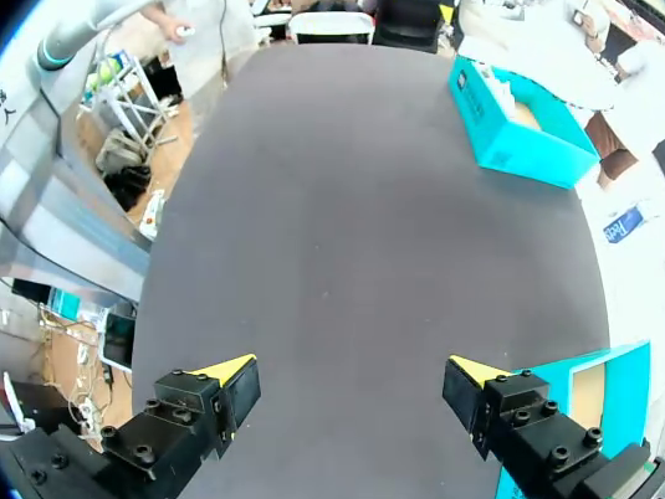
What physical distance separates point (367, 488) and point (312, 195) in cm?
48.6

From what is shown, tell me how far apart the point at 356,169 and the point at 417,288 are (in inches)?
9.56

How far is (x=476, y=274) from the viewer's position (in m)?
0.38

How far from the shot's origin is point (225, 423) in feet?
0.24

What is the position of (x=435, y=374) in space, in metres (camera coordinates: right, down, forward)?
(0.147, 0.179, 0.325)

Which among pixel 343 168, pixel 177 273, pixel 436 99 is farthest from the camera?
pixel 436 99

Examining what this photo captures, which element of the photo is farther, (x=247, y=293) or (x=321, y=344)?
(x=247, y=293)

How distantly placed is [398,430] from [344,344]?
0.15 meters

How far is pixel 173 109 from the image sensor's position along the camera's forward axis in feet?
6.01

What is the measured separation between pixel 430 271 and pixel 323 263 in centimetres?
16.7

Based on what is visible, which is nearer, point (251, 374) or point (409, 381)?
point (251, 374)

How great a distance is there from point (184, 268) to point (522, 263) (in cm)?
60.4

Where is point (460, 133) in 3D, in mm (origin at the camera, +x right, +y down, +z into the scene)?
(291, -277, 514)

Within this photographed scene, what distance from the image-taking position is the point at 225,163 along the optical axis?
49.5 centimetres

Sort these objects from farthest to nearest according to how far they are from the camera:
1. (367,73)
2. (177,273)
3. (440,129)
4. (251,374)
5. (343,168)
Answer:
(367,73) → (440,129) → (343,168) → (177,273) → (251,374)

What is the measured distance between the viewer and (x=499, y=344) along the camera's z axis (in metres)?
0.33

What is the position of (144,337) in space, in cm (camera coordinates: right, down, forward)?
(-33.7, 14.6, 35.7)

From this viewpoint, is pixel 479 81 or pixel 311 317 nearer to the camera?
pixel 311 317

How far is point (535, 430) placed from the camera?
1.64 inches

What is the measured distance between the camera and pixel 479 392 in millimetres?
71

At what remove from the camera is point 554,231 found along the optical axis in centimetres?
40.8

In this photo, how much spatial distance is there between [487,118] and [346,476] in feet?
2.23

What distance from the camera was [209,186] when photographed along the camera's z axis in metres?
0.47
